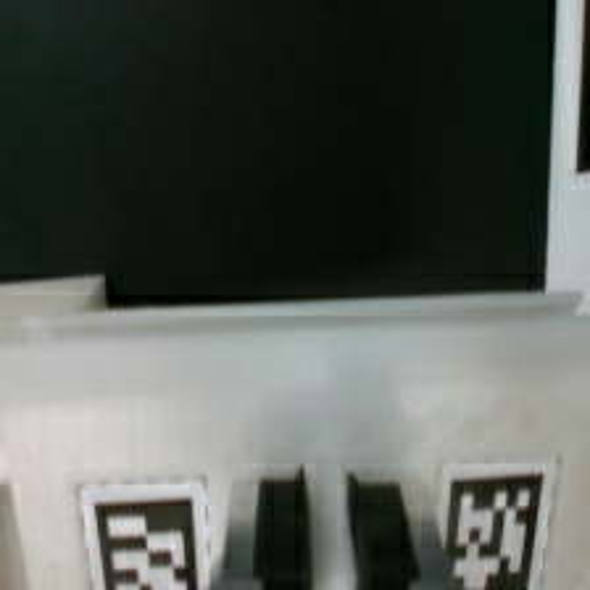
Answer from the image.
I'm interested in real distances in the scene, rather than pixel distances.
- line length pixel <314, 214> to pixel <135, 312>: 6.5 cm
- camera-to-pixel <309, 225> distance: 15.0 cm
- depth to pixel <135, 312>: 14.1 cm
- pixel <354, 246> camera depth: 15.3 cm
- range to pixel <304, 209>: 14.9 cm
